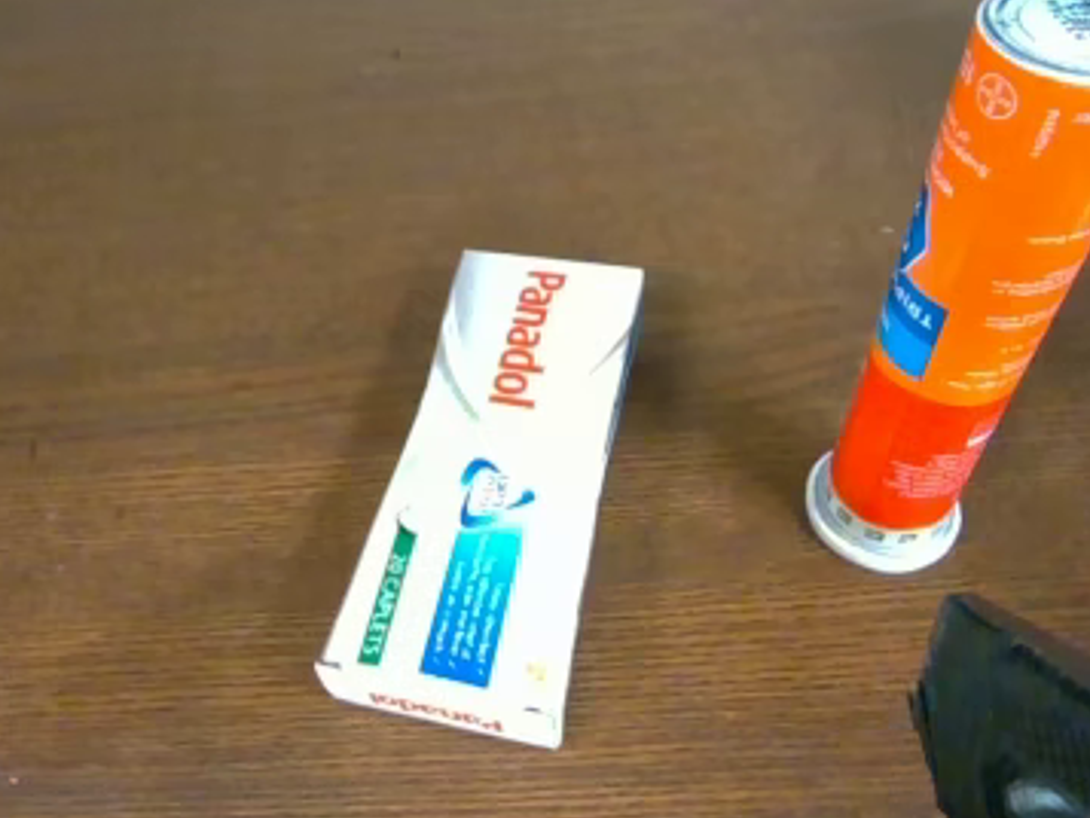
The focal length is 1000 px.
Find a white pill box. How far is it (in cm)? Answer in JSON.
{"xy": [453, 639], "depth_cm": 20.3}
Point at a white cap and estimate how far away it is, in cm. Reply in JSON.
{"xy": [893, 550], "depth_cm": 22.7}
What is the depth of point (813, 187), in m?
0.320
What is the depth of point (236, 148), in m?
0.370
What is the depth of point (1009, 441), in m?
0.250
